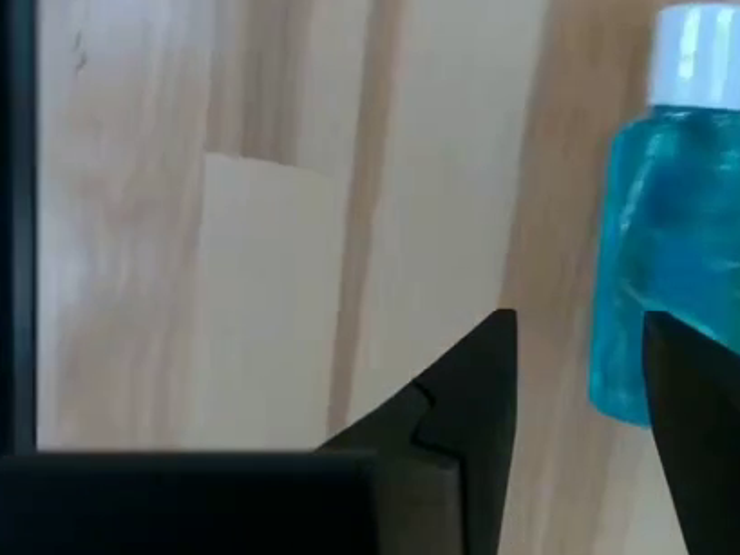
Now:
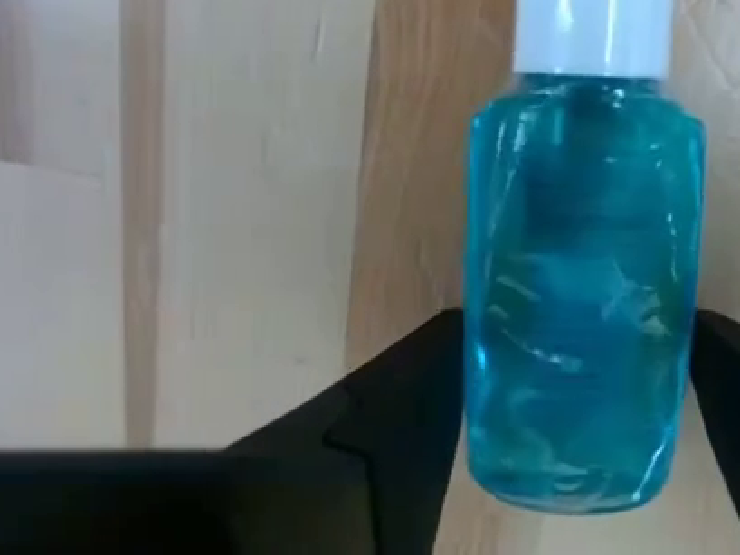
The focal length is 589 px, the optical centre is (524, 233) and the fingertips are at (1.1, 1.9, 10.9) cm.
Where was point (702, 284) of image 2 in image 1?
out of view
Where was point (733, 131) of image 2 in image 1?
out of view
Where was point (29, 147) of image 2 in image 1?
[294, 154]
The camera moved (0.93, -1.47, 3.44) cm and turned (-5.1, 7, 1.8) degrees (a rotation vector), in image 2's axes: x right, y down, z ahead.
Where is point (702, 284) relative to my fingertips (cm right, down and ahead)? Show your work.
Same point in image 1: out of view, so can't triangulate
Depth by eye ≈ 9.8 cm
Right of the camera = (x - centre x) · depth / focal length = (702 - 524) · 9.8 / 589 = 3.0 cm
Down from the camera = (y - centre y) · depth / focal length = (284 - 233) · 9.8 / 589 = 0.8 cm
Offset = (right, down, depth) - fingertips = (3.0, 0.8, 9.8) - (1.1, 1.9, 10.9) = (1.9, -1.1, -1.1) cm
Would closing now pinch that exact spot? maybe
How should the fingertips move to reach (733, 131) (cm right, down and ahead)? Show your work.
Same point in image 1: out of view, so can't triangulate
Depth by eye ≈ 9.1 cm
Right of the camera = (x - centre x) · depth / focal length = (733 - 524) · 9.1 / 589 = 3.2 cm
Down from the camera = (y - centre y) · depth / focal length = (131 - 233) · 9.1 / 589 = -1.6 cm
Offset = (right, down, depth) - fingertips = (3.2, -1.6, 9.1) - (1.1, 1.9, 10.9) = (2.1, -3.5, -1.8) cm
Would closing now pinch that exact spot? no
